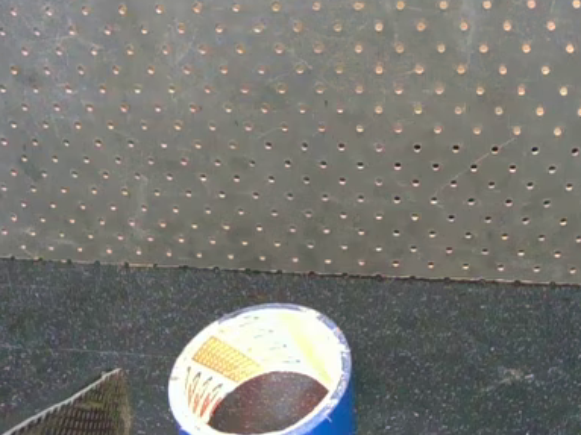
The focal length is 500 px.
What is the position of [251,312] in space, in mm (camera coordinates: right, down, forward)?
(-21, 53, 278)

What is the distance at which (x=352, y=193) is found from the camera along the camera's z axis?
352 millimetres

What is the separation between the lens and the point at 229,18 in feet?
1.064

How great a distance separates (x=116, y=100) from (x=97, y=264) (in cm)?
14.3

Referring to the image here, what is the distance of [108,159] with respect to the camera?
0.392m

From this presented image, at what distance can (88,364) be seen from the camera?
333 mm

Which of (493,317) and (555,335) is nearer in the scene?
(555,335)

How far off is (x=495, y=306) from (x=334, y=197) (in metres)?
0.137

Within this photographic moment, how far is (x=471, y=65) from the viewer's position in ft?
0.974

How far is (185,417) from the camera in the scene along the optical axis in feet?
0.735

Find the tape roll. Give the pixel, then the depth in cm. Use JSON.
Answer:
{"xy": [263, 400], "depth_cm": 28.8}

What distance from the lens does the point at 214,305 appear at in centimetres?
37.2

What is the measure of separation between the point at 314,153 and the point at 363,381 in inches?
6.09

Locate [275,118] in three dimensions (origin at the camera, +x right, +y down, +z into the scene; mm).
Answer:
(-9, -67, 344)

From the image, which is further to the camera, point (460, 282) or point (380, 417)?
point (460, 282)

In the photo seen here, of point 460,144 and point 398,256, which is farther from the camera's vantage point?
point 398,256

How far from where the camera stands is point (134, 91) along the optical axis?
363 mm

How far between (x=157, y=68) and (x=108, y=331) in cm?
18.3
